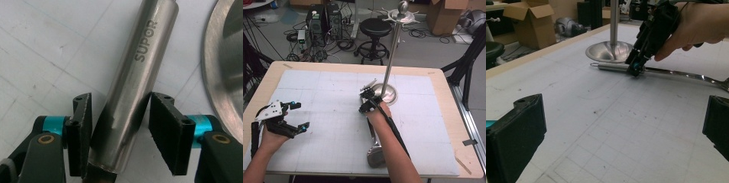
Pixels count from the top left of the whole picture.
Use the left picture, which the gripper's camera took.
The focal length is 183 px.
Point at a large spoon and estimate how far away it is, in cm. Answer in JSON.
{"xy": [135, 84], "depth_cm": 9.6}
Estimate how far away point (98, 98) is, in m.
0.112
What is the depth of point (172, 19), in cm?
10.3
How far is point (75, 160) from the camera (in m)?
0.069
